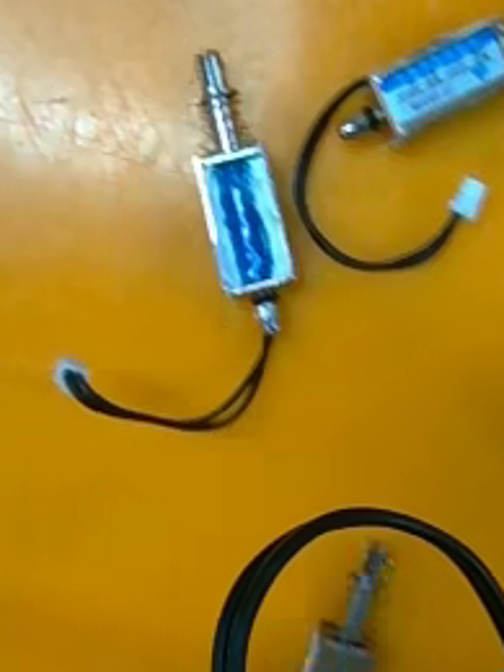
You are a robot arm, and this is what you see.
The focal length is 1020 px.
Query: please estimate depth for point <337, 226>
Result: 23.0 centimetres.
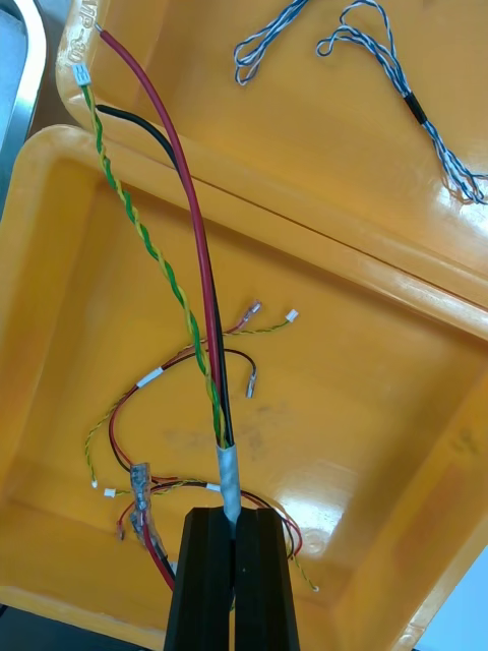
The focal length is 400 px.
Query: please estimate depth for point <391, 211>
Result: 26.2 centimetres.
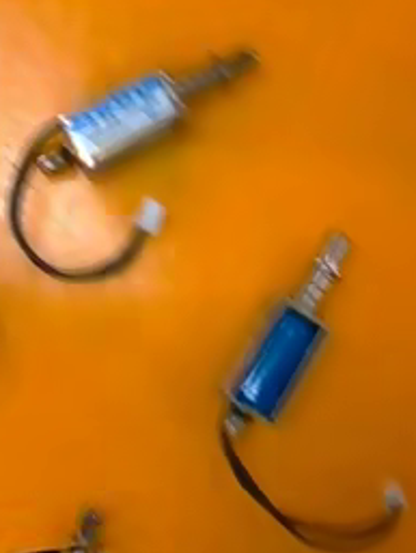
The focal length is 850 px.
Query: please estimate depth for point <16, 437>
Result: 22.8 centimetres.
